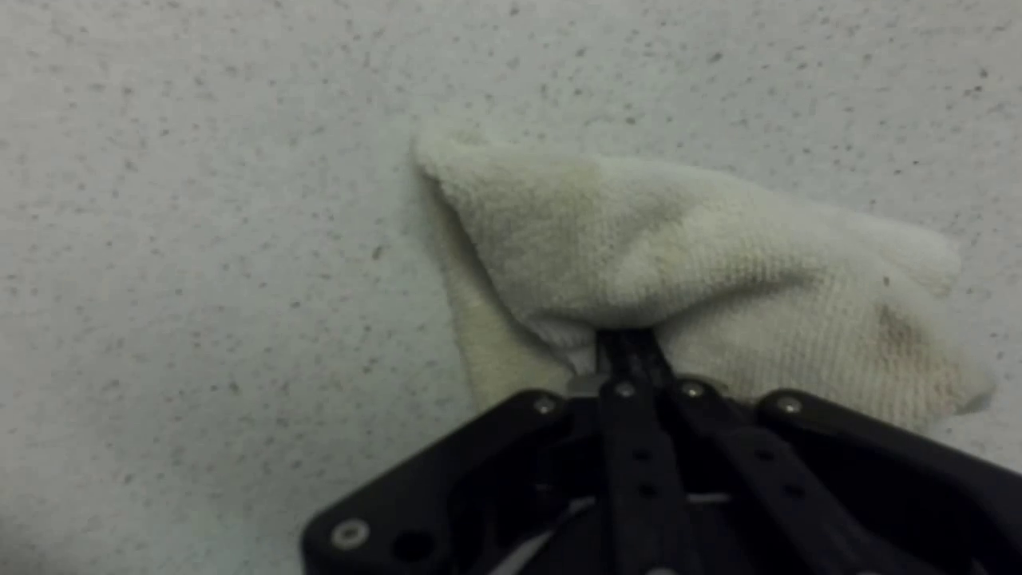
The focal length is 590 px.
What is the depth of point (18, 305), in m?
0.171
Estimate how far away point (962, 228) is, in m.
0.170
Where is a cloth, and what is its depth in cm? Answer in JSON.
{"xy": [703, 232], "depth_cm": 14.3}
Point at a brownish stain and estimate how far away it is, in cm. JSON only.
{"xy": [898, 331], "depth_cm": 14.8}
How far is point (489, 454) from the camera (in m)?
0.104
